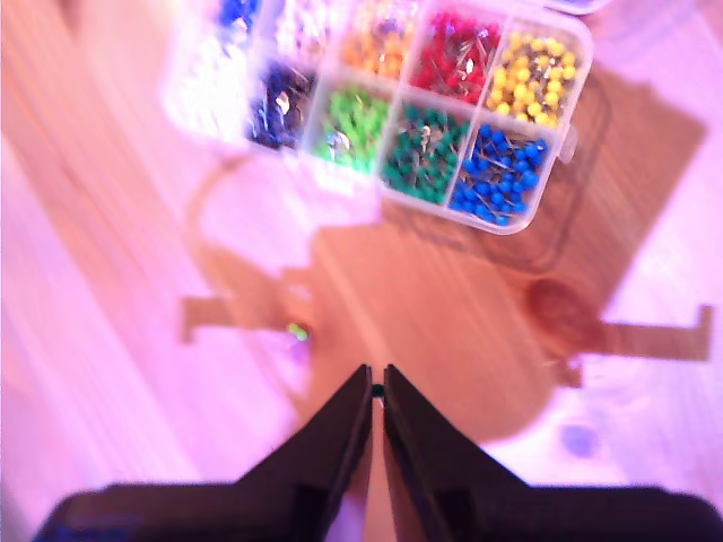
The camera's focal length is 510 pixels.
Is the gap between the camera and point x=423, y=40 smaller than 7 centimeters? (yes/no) no
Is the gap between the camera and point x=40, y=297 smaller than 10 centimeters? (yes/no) no
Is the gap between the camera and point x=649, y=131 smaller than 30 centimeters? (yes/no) yes
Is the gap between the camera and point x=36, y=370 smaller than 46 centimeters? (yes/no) yes
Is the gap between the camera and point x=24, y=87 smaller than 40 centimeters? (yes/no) yes
